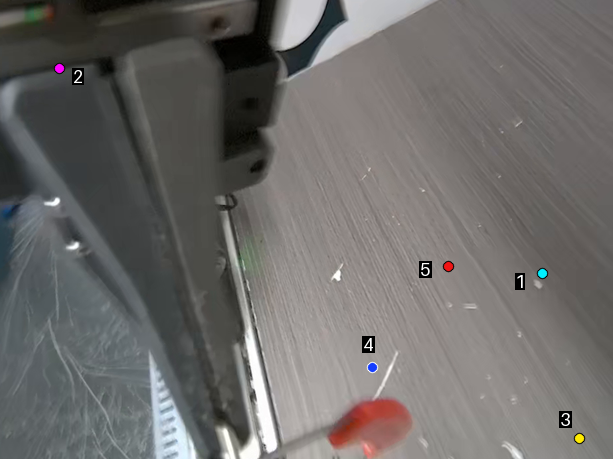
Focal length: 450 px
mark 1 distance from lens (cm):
42.2
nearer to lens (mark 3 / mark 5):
mark 3
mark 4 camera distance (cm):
42.1
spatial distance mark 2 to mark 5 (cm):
41.1
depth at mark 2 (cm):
8.8
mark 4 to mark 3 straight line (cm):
15.5
